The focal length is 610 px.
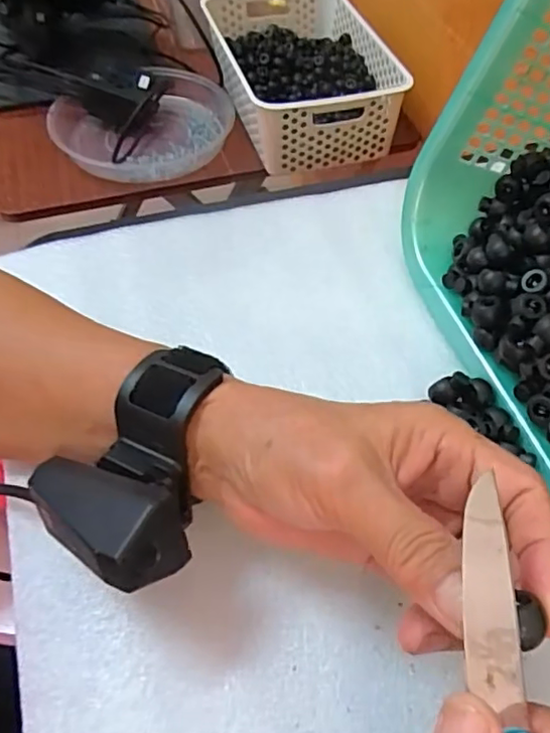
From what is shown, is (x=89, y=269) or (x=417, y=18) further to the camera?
(x=417, y=18)

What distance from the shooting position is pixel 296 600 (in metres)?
0.269

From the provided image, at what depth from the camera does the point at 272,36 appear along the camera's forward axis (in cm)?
83.6

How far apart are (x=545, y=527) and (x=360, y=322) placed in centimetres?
19.4

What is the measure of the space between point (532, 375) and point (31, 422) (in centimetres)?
23.8

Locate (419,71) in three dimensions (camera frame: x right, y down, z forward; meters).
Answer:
(0.274, -0.556, 1.092)

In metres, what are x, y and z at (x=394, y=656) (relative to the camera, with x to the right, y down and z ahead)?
(0.051, 0.120, 0.253)

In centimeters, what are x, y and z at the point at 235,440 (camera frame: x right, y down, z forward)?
(-1.4, 2.7, 22.9)

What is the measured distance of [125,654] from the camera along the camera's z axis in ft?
0.855

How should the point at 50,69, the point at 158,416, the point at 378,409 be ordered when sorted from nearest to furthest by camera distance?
the point at 378,409 < the point at 158,416 < the point at 50,69

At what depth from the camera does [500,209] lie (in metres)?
0.368

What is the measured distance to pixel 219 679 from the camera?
0.254m

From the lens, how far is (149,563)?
0.226 m

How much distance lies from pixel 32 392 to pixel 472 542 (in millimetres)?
198

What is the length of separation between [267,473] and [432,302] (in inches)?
7.49

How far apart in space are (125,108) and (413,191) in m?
0.607

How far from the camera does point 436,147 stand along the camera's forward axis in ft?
1.140

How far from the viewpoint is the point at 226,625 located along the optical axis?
266 mm

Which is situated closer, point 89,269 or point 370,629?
point 370,629

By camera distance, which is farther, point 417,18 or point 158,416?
point 417,18

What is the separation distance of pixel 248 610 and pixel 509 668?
12.7cm

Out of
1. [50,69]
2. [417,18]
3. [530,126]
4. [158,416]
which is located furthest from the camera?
[417,18]

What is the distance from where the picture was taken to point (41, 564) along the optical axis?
284 mm
